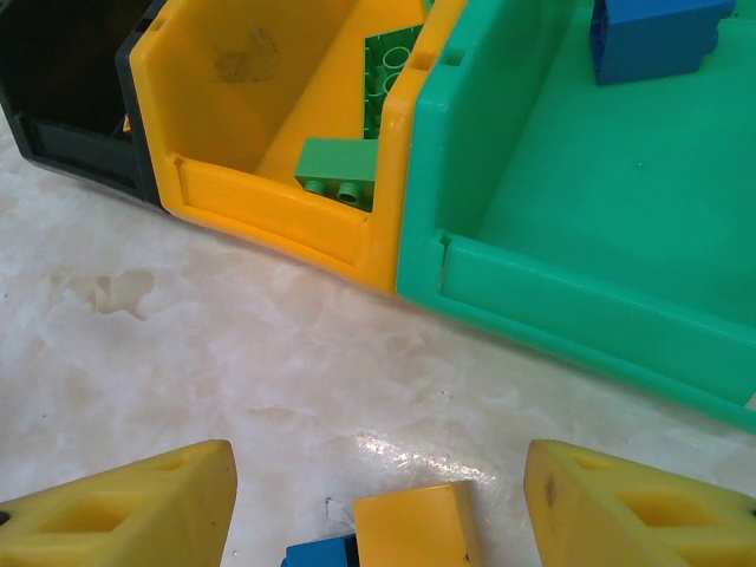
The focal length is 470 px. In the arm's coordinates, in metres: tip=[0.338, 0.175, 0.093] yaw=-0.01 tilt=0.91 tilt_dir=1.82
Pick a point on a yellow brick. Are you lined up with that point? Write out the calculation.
Yellow brick: at (414, 526)
Going straight down, the gripper lands at: (446, 476)
Offset right in the picture ≈ -0.007 m
Offset up in the picture ≈ -0.014 m
Picture right, in the arm's axes = (cos(yaw), sin(yaw)) = (cos(-0.01), sin(-0.01)) = (1.000, -0.010)
Picture up, in the arm's axes = (-sin(yaw), cos(yaw)) = (0.010, 1.000)
Move = offset right × picture right + offset up × picture up = -0.007 × (1.000, -0.010) + (-0.014) × (0.010, 1.000) = (-0.007, -0.014) m
New position = tip + move = (0.338, 0.175) + (-0.007, -0.014) = (0.331, 0.161) m
Distance to move = √((-0.007)² + (-0.014)²) = 0.016 m
Lined up (within 0.02 m)? 0.016 < 0.02, so yes
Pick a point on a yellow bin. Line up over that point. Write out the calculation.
Yellow bin: at (225, 189)
Going straight down, the gripper lands at: (446, 476)
Offset right in the picture ≈ -0.077 m
Offset up in the picture ≈ 0.108 m
Picture right, in the arm's axes = (cos(yaw), sin(yaw)) = (cos(-0.01), sin(-0.01)) = (1.000, -0.010)
Picture up, in the arm's axes = (-sin(yaw), cos(yaw)) = (0.010, 1.000)
Move = offset right × picture right + offset up × picture up = -0.077 × (1.000, -0.010) + 0.108 × (0.010, 1.000) = (-0.076, 0.109) m
New position = tip + move = (0.338, 0.175) + (-0.076, 0.109) = (0.262, 0.284) m
Distance to move = √((-0.076)² + 0.109²) = 0.133 m
Lined up before moving (within 0.02 m)? 0.133 ≥ 0.02, so no
